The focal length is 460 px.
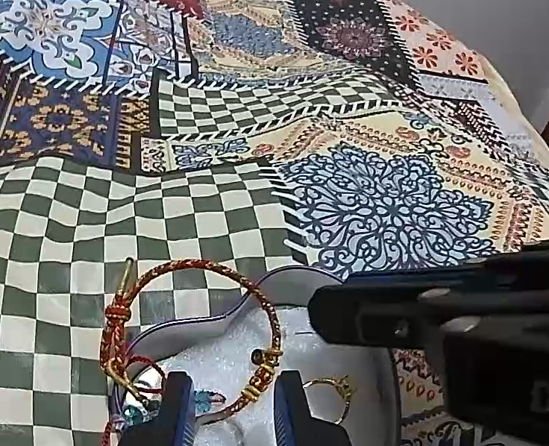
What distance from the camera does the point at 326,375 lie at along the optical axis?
15.8 cm

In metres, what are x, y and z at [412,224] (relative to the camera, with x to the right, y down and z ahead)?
(0.074, 0.000, 0.241)

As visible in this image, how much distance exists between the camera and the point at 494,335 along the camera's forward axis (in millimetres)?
71

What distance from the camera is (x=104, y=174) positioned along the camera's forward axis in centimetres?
24.8

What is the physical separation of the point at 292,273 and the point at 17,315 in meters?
0.109

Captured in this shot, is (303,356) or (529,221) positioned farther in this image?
(529,221)

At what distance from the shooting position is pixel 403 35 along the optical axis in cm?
62.3

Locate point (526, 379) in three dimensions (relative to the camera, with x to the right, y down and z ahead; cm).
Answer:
(4.0, 2.3, 6.2)

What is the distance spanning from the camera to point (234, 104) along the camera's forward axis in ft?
1.258

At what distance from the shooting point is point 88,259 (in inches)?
7.33

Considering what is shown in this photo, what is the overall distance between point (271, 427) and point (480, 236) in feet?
0.553

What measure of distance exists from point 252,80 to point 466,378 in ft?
1.311

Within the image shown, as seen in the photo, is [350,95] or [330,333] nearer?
[330,333]

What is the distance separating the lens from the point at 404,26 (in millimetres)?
634

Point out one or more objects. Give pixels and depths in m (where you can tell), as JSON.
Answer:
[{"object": "heart-shaped tray", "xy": [374, 388], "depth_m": 0.153}, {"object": "red-and-gold braided bangle", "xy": [206, 268]}, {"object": "gold ring", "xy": [330, 388]}]

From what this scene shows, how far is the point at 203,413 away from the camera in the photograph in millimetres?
142

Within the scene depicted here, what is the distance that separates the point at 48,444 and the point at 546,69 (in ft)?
7.553

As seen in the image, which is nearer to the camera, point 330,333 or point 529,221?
point 330,333
